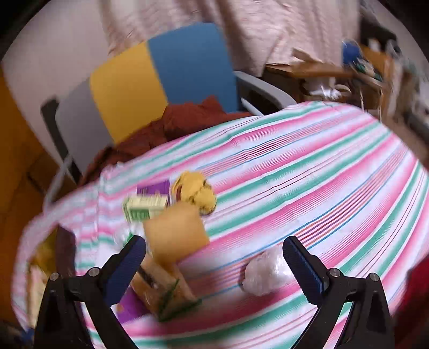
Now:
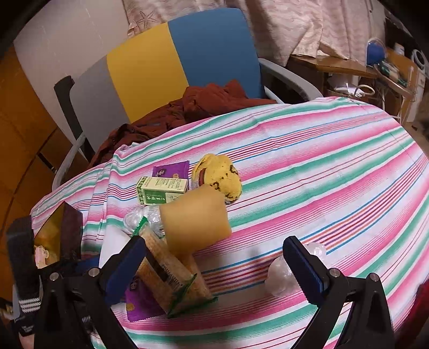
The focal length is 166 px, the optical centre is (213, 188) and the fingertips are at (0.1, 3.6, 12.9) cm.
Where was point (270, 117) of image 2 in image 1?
[243, 130]
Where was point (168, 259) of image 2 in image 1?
[154, 268]
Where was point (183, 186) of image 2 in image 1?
[164, 203]
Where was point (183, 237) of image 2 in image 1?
[166, 248]
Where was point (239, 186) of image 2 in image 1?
[213, 199]
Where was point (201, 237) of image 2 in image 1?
[182, 247]
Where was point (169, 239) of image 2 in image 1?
[154, 251]
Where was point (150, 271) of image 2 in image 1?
[139, 280]
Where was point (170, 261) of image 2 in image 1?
[156, 270]
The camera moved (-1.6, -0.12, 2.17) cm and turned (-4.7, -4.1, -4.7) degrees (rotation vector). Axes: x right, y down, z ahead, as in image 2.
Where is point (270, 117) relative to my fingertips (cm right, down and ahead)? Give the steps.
Same point in image 1: (243, 130)
Lens distortion: too large to triangulate
Estimated depth ≈ 29.6 cm
Right of the camera ≈ 11.4 cm
Down from the camera ≈ -14.3 cm
Offset = (right, down, depth) − fingertips = (11.4, -14.3, 29.6) − (0.1, 3.6, 12.9) = (11.3, -17.9, 16.7) cm
Would closing now pinch that exact spot? no
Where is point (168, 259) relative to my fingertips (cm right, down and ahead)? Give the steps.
Same point in image 1: (154, 268)
Lens distortion: too large to triangulate
Estimated depth ≈ 15.1 cm
Right of the camera ≈ -4.6 cm
Down from the camera ≈ 7.1 cm
Offset = (right, down, depth) − fingertips = (-4.6, 7.1, 15.1) − (0.1, 3.6, 12.9) = (-4.7, 3.5, 2.2) cm
Would closing now pinch that exact spot? no
